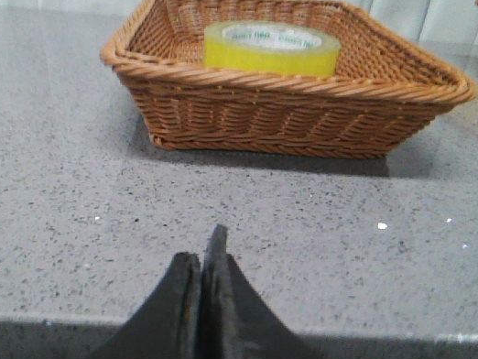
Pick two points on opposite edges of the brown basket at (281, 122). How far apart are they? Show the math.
True size ≈ 22.7 cm
Edge pixels: (110, 66), (475, 84)
Size in the image = √((475 - 110)² + (84 - 66)²) = 365 px
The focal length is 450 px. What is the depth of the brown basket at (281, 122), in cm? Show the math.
Distance from the camera = focal length · true size / size in the image = 450 · 22.7 / 365 = 28.0 cm
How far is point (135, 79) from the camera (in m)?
0.271
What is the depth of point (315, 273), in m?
0.216
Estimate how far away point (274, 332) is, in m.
0.074
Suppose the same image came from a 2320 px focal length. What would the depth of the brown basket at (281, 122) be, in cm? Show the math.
Distance from the camera = focal length · true size / size in the image = 2320 · 22.7 / 365 = 144.3 cm
